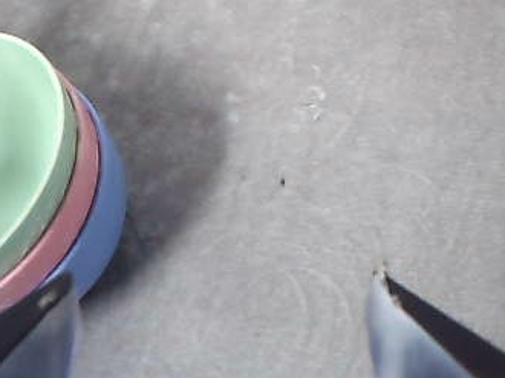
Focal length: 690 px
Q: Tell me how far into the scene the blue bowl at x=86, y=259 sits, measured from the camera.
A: It's 32.5 cm away.
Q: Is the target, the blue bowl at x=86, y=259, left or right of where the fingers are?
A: The blue bowl at x=86, y=259? left.
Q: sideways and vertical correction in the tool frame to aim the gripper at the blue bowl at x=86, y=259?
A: Go 6.4 cm to the left and 9.0 cm down.
